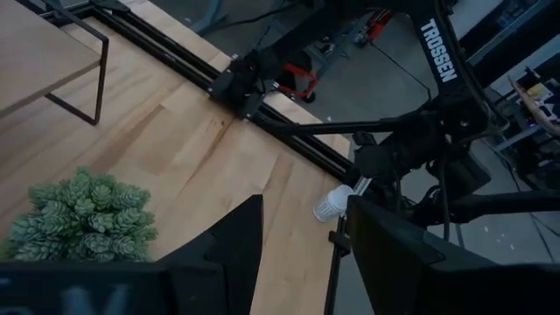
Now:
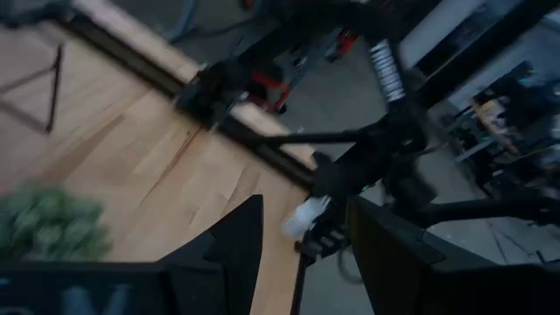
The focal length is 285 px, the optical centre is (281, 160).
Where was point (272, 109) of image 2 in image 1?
[300, 98]
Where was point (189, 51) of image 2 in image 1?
[217, 43]
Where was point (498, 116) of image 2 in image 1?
[545, 101]
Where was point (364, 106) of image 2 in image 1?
[395, 93]
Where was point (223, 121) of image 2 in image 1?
[256, 111]
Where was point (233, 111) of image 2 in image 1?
[265, 101]
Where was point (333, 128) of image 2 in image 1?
[363, 116]
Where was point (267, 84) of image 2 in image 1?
[295, 73]
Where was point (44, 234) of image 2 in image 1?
[98, 222]
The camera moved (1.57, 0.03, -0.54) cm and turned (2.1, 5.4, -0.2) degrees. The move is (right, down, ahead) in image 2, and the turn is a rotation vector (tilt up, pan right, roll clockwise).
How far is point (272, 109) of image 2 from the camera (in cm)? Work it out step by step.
In image 1: (300, 98)
Lens distortion: small
Without the rotation = (300, 98) rotated by (-2.1, -5.4, 0.2) degrees = (273, 109)
Disparity in x = 273 - 272 = 1 px, too small to triangulate
Depth by eye ~ 260.6 cm
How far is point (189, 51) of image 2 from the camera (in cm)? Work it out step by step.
In image 1: (217, 43)
Lens distortion: small
Without the rotation = (217, 43) rotated by (-2.1, -5.4, 0.2) degrees = (190, 52)
Disparity in x = 190 - 189 = 1 px, too small to triangulate
Depth by eye ~ 231.3 cm
